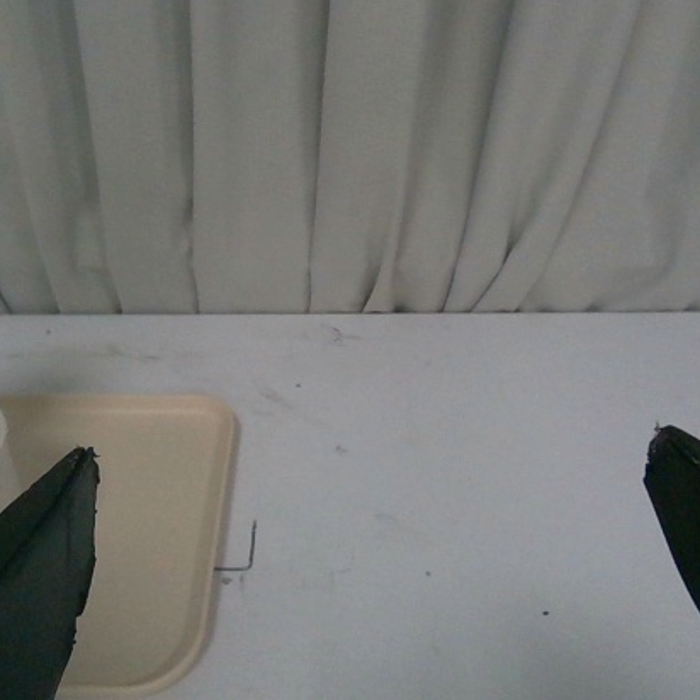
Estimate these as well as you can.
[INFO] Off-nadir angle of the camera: 56°
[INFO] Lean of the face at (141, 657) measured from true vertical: 89°
